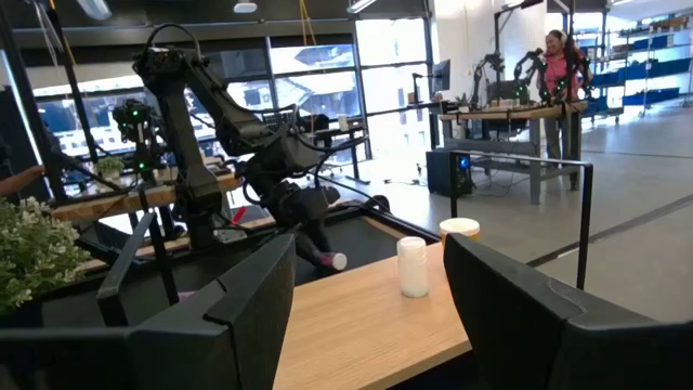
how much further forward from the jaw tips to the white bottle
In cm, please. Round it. About 27 centimeters
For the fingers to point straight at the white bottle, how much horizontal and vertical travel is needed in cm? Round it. Right: 7 centimeters, down: 18 centimeters
